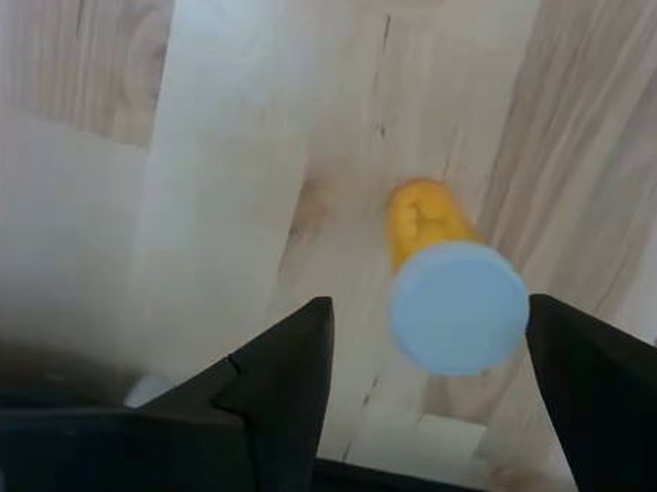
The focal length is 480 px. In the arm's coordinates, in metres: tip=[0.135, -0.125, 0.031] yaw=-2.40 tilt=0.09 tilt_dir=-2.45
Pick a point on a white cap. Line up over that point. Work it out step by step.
White cap: pixel (459, 291)
Where the gripper would land: (431, 318)
Error right in the image: about 0.001 m
Error up in the image: about 0.016 m
Image right, in the arm's axes = (cos(yaw), sin(yaw)) = (cos(-2.40), sin(-2.40)) = (-0.737, -0.675)
Image up, in the arm's axes = (-sin(yaw), cos(yaw)) = (0.675, -0.737)
Move = error right * image right + error up * image up = 0.001 * (-0.737, -0.675) + 0.016 * (0.675, -0.737) = (0.010, -0.012) m
New position = tip + move = (0.135, -0.125) + (0.010, -0.012) = (0.145, -0.137) m
Distance to move = sqrt(0.010^2 + (-0.012)^2) = 0.016 m
Lined up before moving (within 0.02 m)? 0.016 < 0.02, so yes
